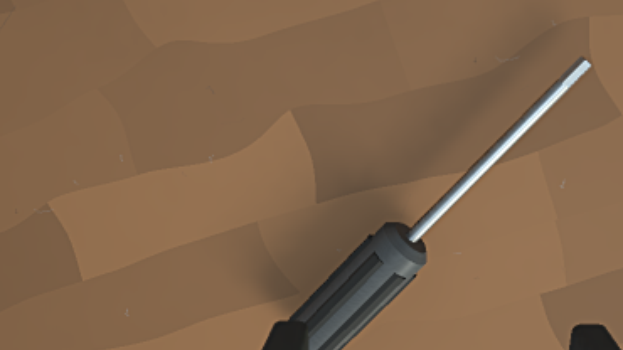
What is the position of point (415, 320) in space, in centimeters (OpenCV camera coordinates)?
(4.2, 5.9, 23.8)

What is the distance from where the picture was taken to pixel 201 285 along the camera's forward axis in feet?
0.805

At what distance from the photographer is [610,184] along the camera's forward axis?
0.667 ft

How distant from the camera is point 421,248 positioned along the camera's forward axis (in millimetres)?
210

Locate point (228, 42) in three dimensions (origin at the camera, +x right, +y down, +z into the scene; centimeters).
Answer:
(-2.7, -4.4, 20.6)

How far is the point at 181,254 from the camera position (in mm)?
241

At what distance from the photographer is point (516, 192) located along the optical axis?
0.690 feet

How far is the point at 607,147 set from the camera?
0.198m

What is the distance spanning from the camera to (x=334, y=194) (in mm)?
221

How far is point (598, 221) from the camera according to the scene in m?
0.209

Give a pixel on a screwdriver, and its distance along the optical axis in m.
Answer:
[401,248], 0.203 m
